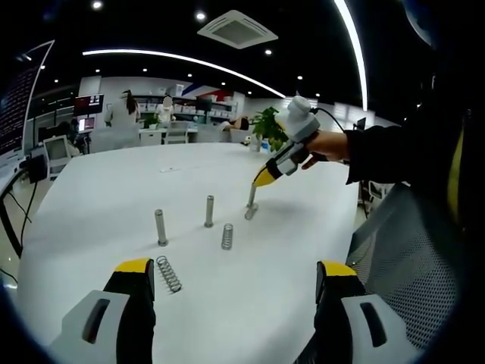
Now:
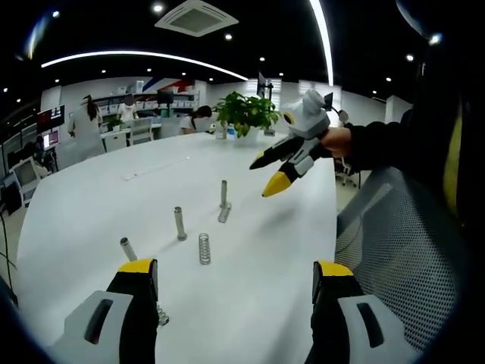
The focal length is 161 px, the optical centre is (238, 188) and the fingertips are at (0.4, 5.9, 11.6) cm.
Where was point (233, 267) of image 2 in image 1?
[251, 256]
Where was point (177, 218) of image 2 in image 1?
[208, 206]
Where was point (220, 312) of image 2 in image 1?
[232, 292]
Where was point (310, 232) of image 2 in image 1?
[326, 240]
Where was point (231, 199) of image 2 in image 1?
[258, 202]
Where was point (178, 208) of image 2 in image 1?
[211, 196]
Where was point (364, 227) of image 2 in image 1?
[375, 241]
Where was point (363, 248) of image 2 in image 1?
[372, 260]
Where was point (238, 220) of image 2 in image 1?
[262, 219]
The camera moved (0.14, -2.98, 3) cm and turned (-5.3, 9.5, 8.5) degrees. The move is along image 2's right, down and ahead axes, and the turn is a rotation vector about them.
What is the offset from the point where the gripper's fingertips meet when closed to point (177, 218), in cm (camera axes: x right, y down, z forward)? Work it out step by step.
In image 1: (208, 206)
Lens distortion: too large to triangulate
Depth ~ 22.3 cm
Right of the camera ~ -9.0 cm
Down from the camera ~ 4.5 cm
From the fingertips = (right, down, depth) - fingertips = (-9.0, 4.5, 22.3) - (0.4, 5.9, 11.6) = (-9.4, -1.4, 10.7) cm
Is that point where the fingertips would close? no
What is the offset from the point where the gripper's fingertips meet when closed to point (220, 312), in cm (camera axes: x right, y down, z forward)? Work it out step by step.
In image 1: (232, 292)
Lens distortion: too large to triangulate
Depth ~ 14.0 cm
Right of the camera ~ -2.0 cm
Down from the camera ~ 13.9 cm
From the fingertips = (right, down, depth) - fingertips = (-2.0, 13.9, 14.0) - (0.4, 5.9, 11.6) = (-2.4, 8.0, 2.4) cm
Is that point where the fingertips would close? no
